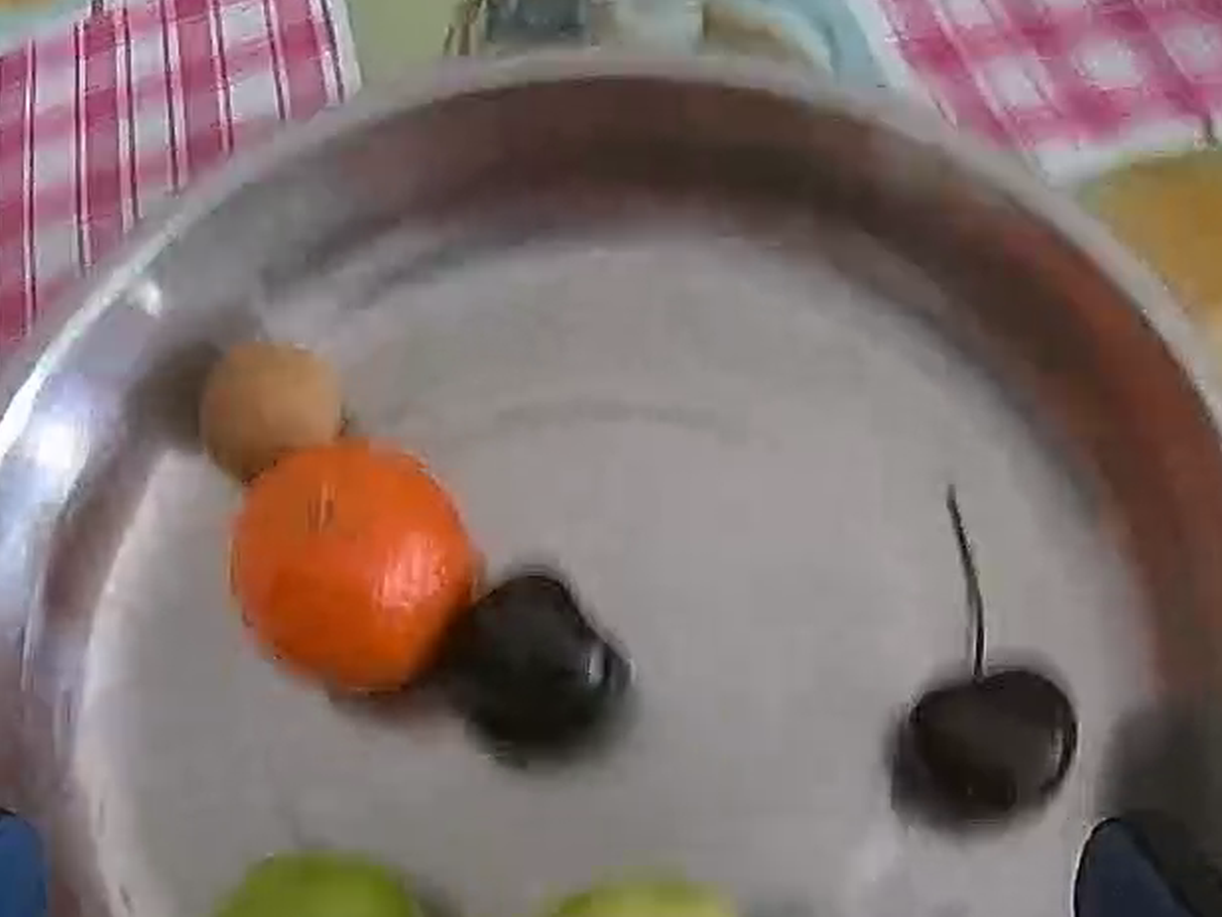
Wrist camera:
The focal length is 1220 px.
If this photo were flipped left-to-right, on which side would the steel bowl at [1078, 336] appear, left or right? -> left
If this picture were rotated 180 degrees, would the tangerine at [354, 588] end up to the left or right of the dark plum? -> right
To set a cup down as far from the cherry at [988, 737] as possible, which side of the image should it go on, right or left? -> left
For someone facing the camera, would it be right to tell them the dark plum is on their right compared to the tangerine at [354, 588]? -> no
